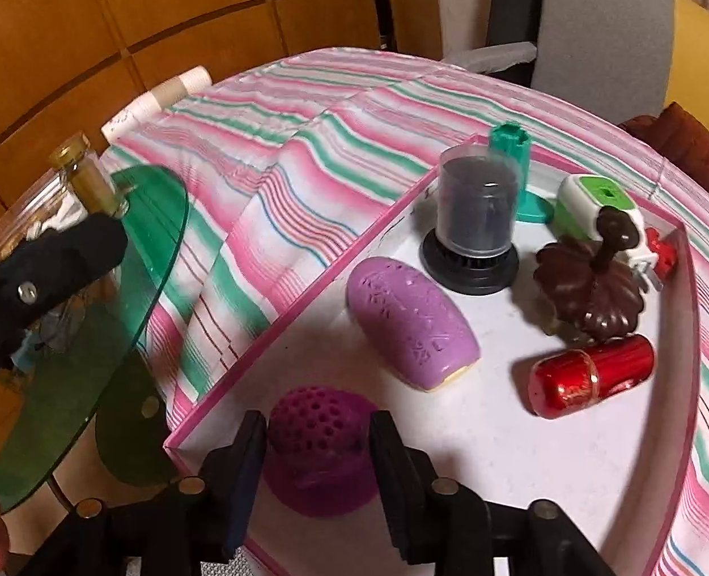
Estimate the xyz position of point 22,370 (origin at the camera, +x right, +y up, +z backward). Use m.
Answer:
(-0.271, -0.059, -0.182)

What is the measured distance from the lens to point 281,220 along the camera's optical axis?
0.798 feet

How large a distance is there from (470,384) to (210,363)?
131mm

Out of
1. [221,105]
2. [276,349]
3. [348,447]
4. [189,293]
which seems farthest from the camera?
[221,105]

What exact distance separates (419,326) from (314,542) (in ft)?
0.322

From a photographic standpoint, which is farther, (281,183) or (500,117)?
(500,117)

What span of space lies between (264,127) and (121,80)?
46.2 centimetres

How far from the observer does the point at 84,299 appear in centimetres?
22.2

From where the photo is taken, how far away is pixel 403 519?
67 millimetres

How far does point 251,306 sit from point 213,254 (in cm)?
6.3

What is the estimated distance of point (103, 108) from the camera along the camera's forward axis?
0.509 meters

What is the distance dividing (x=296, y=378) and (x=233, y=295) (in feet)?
0.234

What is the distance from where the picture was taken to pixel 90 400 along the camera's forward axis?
164 mm

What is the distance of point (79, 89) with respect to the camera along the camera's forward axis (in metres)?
0.449

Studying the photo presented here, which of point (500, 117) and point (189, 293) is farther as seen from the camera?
point (500, 117)

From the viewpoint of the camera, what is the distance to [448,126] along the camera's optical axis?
12.61 inches

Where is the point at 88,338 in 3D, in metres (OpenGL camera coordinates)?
(-0.191, -0.032, -0.196)

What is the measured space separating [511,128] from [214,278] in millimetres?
216

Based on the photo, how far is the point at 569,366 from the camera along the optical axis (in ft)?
0.393

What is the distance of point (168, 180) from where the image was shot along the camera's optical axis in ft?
1.057

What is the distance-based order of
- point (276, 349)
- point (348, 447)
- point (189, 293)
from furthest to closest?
point (189, 293), point (276, 349), point (348, 447)

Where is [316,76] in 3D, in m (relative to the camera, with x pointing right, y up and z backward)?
(-0.052, 0.355, -0.500)

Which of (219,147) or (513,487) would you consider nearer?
(513,487)
